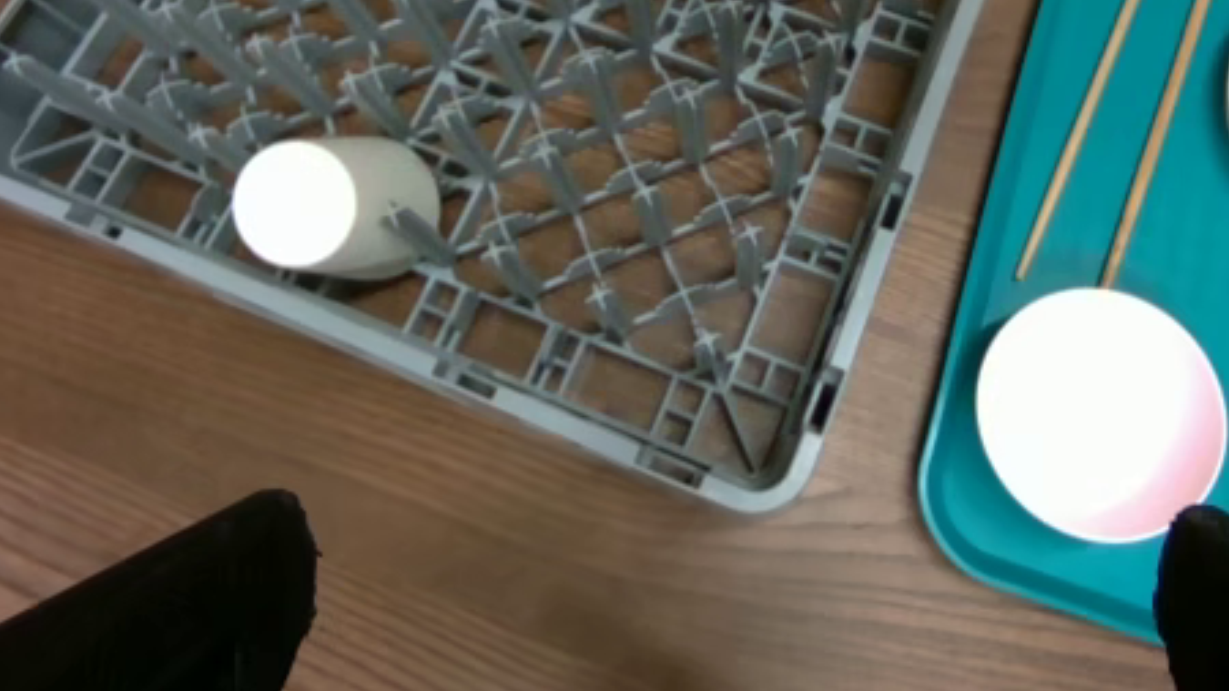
Query: If the white cup gets towed away from the middle of the image, which side goes first, left or right?
a: left b: right
Result: a
Query: Scanning the photo from its right edge to its left, does the centre come after or before the white cup?
a: after b: before
Result: b
